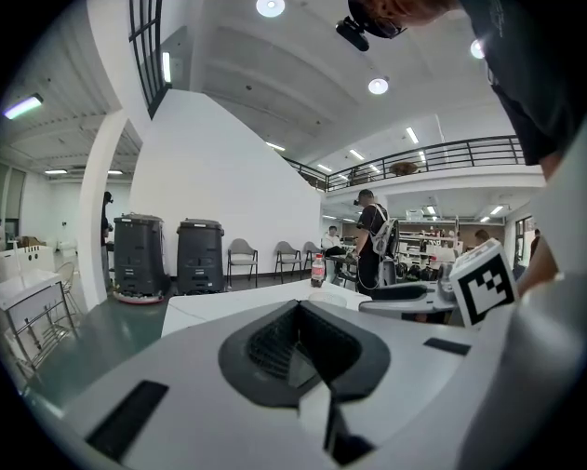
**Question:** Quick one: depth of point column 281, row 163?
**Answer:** 291.4 centimeters

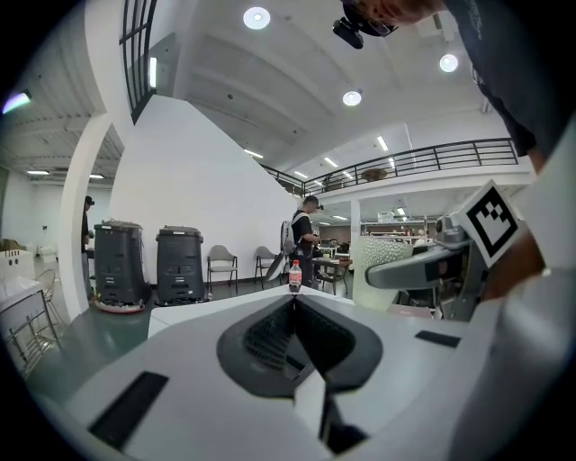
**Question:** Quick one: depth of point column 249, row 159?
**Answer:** 278.0 centimeters

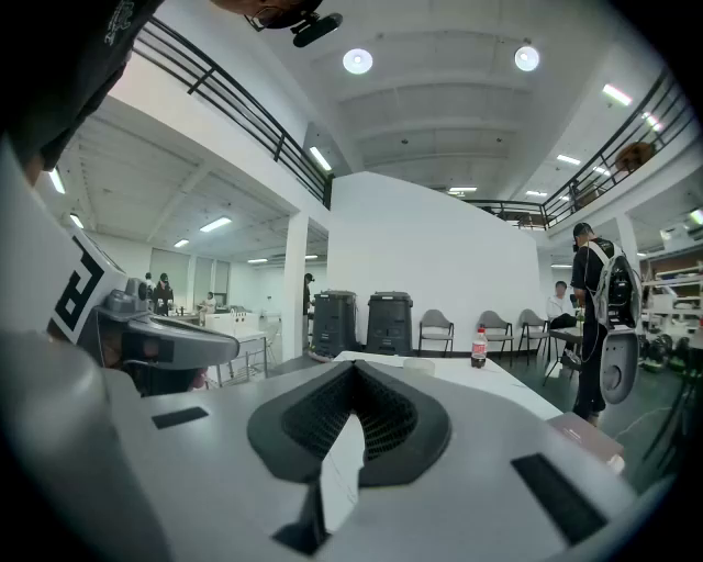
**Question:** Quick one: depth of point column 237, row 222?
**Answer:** 311.1 centimeters

